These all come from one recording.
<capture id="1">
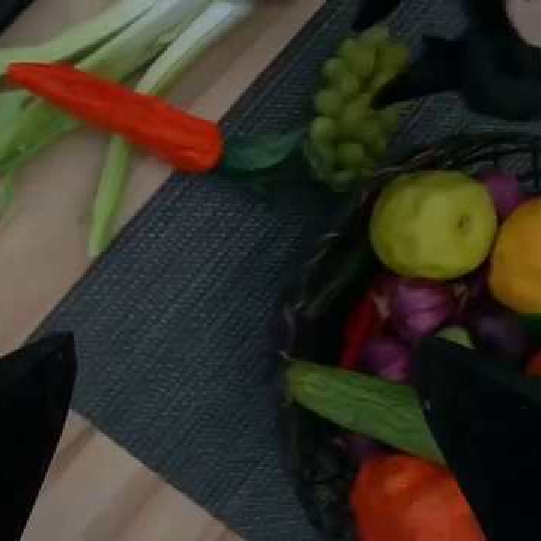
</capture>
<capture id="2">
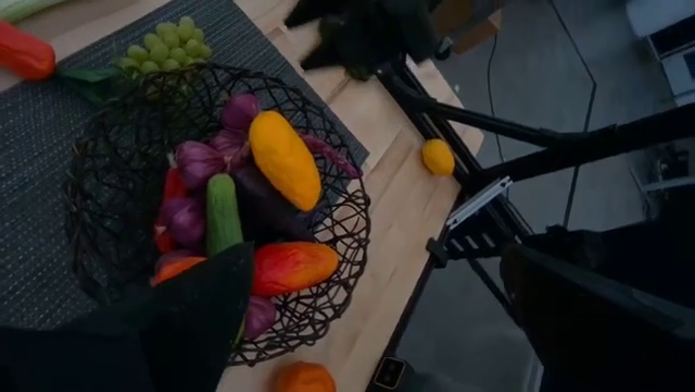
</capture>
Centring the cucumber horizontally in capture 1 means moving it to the left.
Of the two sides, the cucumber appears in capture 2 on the left.
